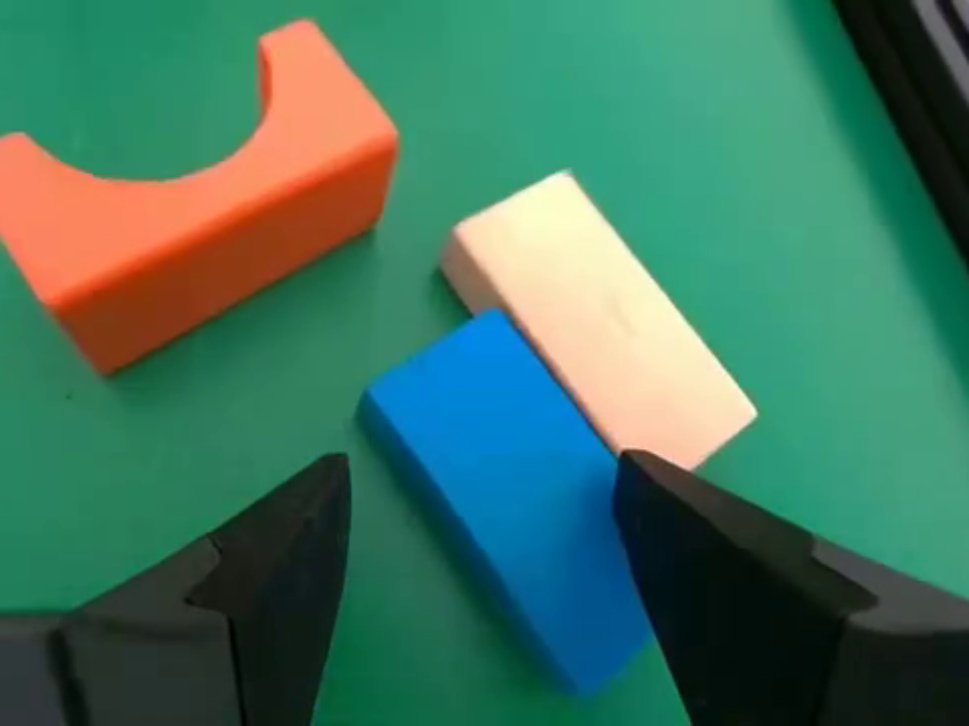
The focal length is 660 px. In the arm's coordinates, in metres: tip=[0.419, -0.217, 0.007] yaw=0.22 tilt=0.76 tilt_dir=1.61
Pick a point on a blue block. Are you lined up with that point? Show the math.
Blue block: at (507, 495)
Going straight down, the gripper lands at: (484, 478)
Error right in the image ~ 0.003 m
Error up in the image ~ -0.004 m
Image right, in the arm's axes = (cos(yaw), sin(yaw)) = (cos(0.22), sin(0.22)) = (0.976, 0.218)
Image up, in the arm's axes = (-sin(yaw), cos(yaw)) = (-0.218, 0.976)
Move = error right * image right + error up * image up = 0.003 * (0.976, 0.218) + (-0.004) * (-0.218, 0.976) = (0.004, -0.003) m
Target = tip + move = (0.419, -0.217) + (0.004, -0.003) = (0.423, -0.220) m
Distance to move = sqrt(0.004**2 + (-0.003)**2) = 0.005 m
Lined up (within 0.02 m)? 0.005 < 0.02, so yes
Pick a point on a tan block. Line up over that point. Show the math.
Tan block: at (598, 313)
Going straight down, the gripper lands at: (484, 478)
Error right in the image ~ 0.021 m
Error up in the image ~ 0.029 m
Image right, in the arm's axes = (cos(yaw), sin(yaw)) = (cos(0.22), sin(0.22)) = (0.976, 0.218)
Image up, in the arm's axes = (-sin(yaw), cos(yaw)) = (-0.218, 0.976)
Move = error right * image right + error up * image up = 0.021 * (0.976, 0.218) + 0.029 * (-0.218, 0.976) = (0.014, 0.033) m
Target = tip + move = (0.419, -0.217) + (0.014, 0.033) = (0.433, -0.184) m
Distance to move = sqrt(0.014**2 + 0.033**2) = 0.036 m
Already lined up (within 0.02 m)? 0.036 >= 0.02, so no
